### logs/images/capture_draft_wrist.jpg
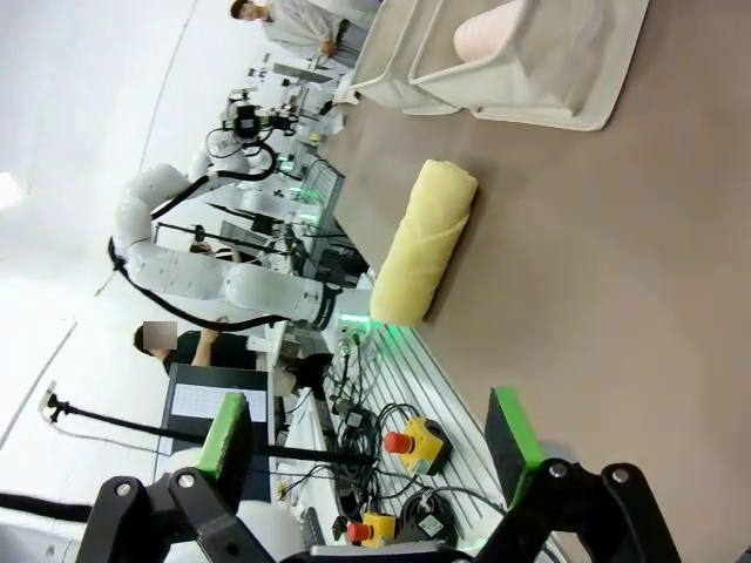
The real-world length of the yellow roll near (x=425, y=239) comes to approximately 220 millimeters.
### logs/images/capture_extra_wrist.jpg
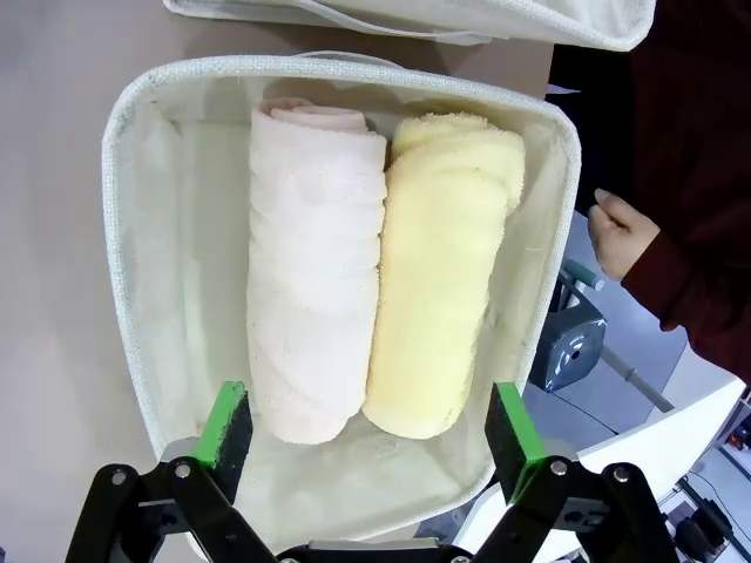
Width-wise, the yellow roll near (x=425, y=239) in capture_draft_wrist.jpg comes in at 76 millimeters.
